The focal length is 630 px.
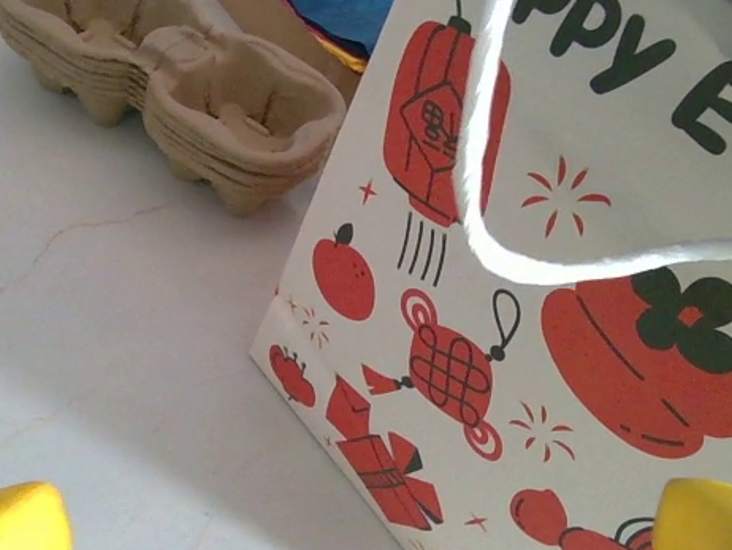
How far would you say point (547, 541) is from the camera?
0.216 m

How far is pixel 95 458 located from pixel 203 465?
1.89 inches

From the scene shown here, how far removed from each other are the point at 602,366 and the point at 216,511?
19.0 centimetres

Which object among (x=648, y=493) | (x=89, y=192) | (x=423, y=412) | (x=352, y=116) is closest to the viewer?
(x=648, y=493)

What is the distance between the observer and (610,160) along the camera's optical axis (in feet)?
0.491

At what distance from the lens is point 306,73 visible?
1.291 ft

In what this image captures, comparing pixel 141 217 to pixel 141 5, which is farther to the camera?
pixel 141 5

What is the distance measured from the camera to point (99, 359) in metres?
0.303

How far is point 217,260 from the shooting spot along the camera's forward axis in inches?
14.47

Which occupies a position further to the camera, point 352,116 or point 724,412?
point 352,116

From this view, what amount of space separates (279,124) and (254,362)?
6.40 inches

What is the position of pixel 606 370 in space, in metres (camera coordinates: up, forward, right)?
(-0.026, 0.173, 0.066)

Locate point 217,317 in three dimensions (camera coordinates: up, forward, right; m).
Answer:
(-0.024, 0.344, -0.082)

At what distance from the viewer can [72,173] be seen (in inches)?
14.41

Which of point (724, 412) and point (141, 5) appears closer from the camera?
point (724, 412)

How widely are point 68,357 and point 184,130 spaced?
13.2 cm

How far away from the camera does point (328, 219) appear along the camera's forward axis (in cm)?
24.0

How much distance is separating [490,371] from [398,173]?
0.071 meters

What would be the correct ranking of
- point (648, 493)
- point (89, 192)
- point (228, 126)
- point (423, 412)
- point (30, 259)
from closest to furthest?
1. point (648, 493)
2. point (423, 412)
3. point (30, 259)
4. point (89, 192)
5. point (228, 126)

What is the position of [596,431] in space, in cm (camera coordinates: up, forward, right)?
(-4.6, 18.3, 6.7)

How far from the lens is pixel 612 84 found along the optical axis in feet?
0.466

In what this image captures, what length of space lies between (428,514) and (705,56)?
20.0cm

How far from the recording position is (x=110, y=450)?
279 mm
